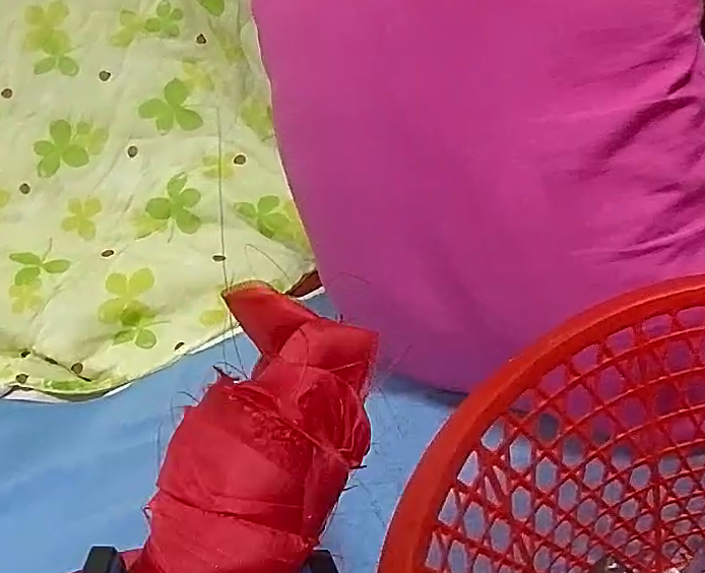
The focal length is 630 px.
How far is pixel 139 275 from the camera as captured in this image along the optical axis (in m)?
0.894

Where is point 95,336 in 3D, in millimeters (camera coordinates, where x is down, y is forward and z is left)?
(70, 872, 378)

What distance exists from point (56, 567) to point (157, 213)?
2.024ft

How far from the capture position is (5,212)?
940 millimetres

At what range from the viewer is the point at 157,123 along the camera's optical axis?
3.145ft

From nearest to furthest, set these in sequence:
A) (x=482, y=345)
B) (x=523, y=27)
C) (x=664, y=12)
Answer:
(x=664, y=12), (x=523, y=27), (x=482, y=345)

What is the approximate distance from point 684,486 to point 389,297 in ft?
0.736

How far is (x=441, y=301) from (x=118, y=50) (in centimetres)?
81.3

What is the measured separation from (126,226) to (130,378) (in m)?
0.271

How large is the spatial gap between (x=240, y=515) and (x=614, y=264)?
22.1 centimetres

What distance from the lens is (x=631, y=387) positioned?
0.769 ft

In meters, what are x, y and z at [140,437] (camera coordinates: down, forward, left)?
(0.150, 0.586, 0.210)

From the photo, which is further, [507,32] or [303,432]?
[507,32]

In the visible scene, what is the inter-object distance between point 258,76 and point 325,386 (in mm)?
788

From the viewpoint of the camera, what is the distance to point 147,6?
3.014ft

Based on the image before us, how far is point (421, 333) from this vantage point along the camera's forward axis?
402 millimetres

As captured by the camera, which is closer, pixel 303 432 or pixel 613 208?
pixel 303 432

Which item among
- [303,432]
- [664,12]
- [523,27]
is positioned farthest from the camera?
[523,27]

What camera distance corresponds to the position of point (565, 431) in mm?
225

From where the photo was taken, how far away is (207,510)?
0.106 m

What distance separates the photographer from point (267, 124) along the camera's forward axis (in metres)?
0.906

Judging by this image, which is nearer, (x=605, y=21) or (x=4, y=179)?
(x=605, y=21)

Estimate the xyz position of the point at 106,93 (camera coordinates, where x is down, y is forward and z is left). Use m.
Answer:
(-0.332, 0.946, 0.385)
